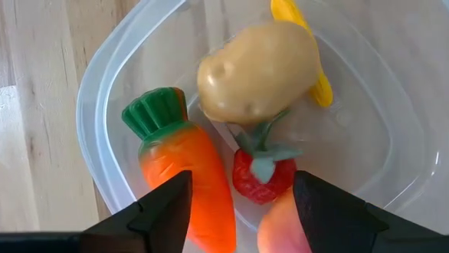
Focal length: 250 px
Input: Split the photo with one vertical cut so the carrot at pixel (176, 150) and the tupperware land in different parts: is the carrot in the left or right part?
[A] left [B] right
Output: A
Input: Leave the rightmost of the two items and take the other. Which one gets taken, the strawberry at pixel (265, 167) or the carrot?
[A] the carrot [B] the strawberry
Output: A
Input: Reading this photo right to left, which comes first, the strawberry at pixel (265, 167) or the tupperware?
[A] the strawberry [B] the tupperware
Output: B
